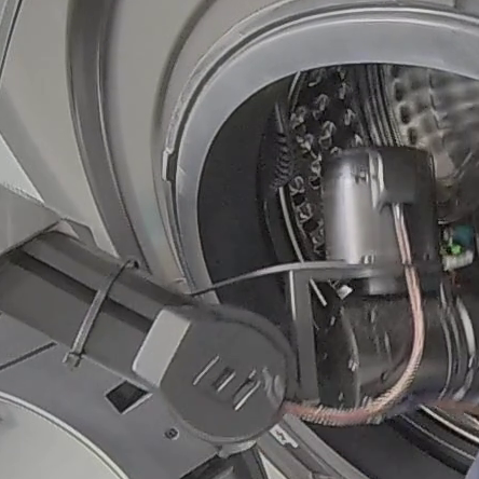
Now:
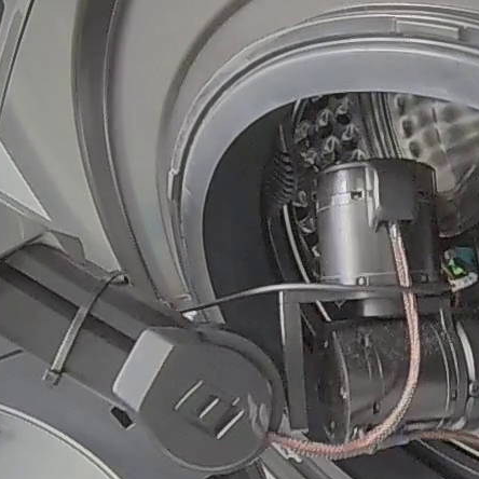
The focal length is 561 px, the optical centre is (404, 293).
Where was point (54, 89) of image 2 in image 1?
[49, 71]
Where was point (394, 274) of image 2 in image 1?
[396, 253]
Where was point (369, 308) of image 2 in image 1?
[373, 285]
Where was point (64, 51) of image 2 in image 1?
[58, 31]
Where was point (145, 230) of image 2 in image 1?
[141, 214]
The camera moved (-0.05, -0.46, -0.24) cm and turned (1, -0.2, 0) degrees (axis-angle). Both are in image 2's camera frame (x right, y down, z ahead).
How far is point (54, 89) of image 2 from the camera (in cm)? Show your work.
Same point in image 1: (49, 71)
Lens distortion: too large to triangulate
Estimated depth: about 26.1 cm
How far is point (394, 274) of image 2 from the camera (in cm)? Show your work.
Same point in image 1: (396, 253)
Lens distortion: small
Corrected for the turn = (396, 253) rotated by (-1, 0.2, 0) degrees = (398, 263)
Parallax in y = 263 - 274 = -11 px
Pixels from centre = 263 - 293 = -30 px
Depth = (focal length * move down - pixels from centre * move ahead) / parallax = (561 * (-0.46) - (-30) * (-0.24)) / (-11) = (-258.06 - 7.2) / (-11) = -265.26 / (-11) = 24.1 cm
